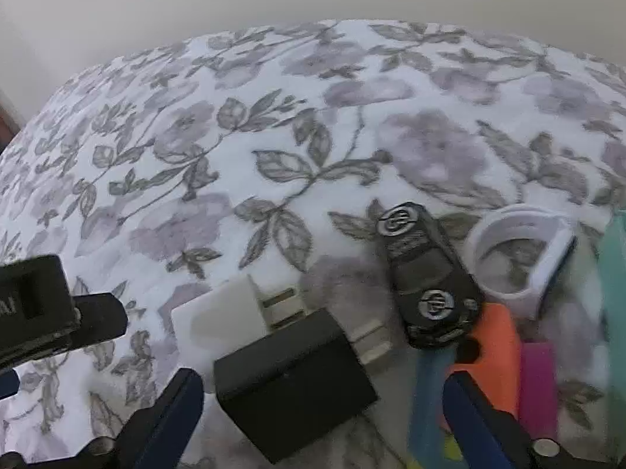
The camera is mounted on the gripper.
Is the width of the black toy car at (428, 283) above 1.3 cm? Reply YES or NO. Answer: YES.
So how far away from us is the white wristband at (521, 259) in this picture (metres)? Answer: 0.158 m.
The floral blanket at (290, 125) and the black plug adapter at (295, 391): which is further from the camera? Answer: The floral blanket.
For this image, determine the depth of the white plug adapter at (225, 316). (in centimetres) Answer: 15.0 cm.
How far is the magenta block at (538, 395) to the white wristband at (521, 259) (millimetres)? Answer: 68 mm.
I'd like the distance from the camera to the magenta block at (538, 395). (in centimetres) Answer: 12.1 cm.
